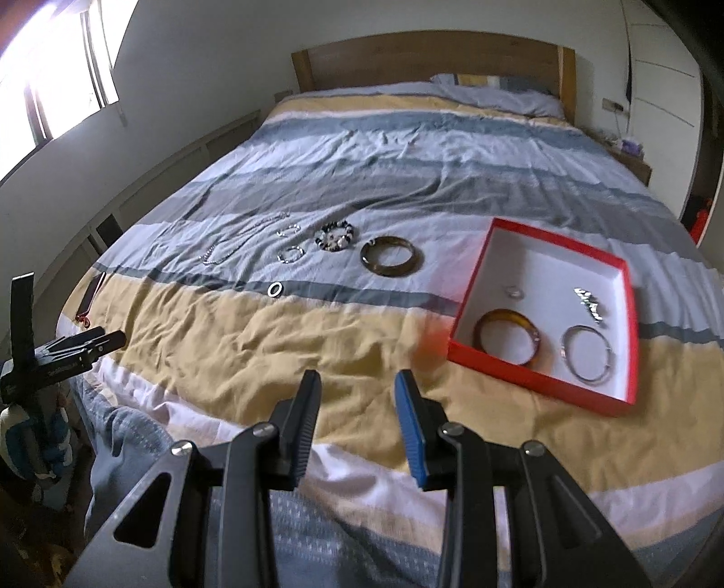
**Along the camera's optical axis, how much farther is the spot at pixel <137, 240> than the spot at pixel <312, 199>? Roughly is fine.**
80 millimetres.

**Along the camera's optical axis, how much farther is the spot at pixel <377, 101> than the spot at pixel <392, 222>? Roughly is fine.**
714 millimetres.

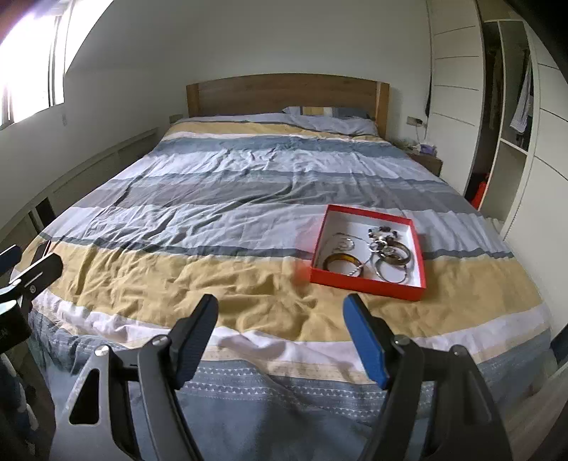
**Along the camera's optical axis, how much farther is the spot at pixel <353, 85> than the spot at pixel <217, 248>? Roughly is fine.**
1043 millimetres.

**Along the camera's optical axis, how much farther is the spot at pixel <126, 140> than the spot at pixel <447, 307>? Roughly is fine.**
1157 millimetres.

